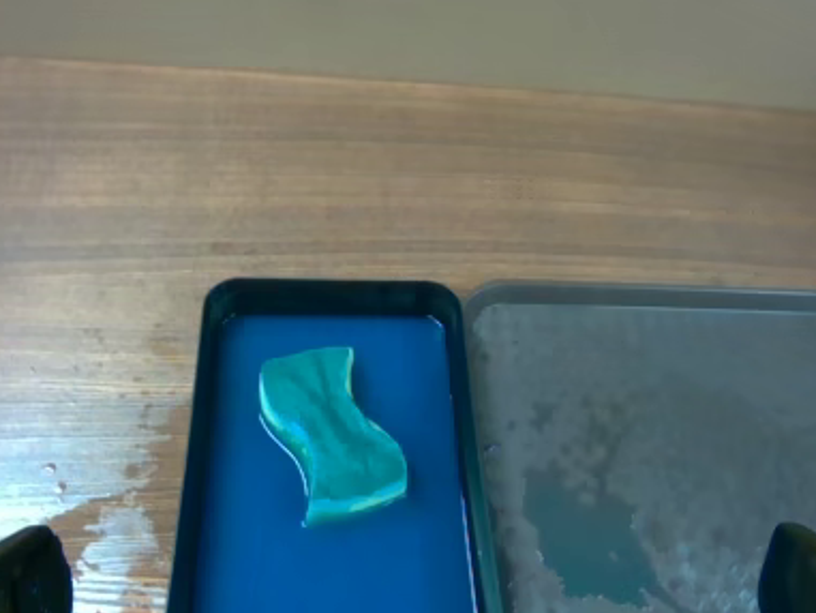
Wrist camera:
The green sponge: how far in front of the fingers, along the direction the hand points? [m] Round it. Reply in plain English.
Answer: It's 0.29 meters.
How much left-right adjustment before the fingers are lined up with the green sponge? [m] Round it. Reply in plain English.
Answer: For the green sponge: 0.05 meters left.
